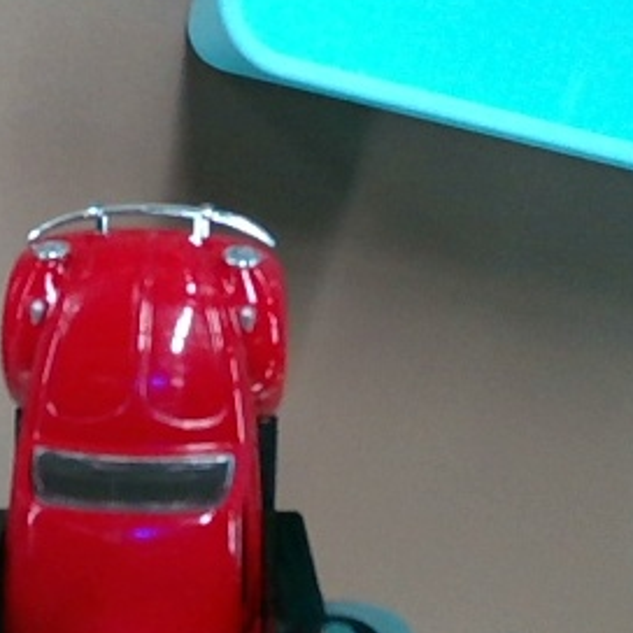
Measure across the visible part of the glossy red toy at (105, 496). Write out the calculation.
Physical span ≈ 3.7 cm
Endpoints: (12, 495), (263, 499)
Span in pixels = √((263 - 12)² + (499 - 495)²) = 251 px
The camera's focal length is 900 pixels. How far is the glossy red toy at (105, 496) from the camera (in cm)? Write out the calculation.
Distance from the camera = focal length · physical span / span in pixels = 900 · 3.7 / 251 = 13.3 cm
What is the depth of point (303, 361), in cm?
28.1
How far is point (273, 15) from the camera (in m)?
0.263
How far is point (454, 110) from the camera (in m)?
0.174
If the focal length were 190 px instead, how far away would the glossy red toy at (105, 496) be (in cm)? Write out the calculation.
Distance from the camera = focal length · physical span / span in pixels = 190 · 3.7 / 251 = 2.8 cm
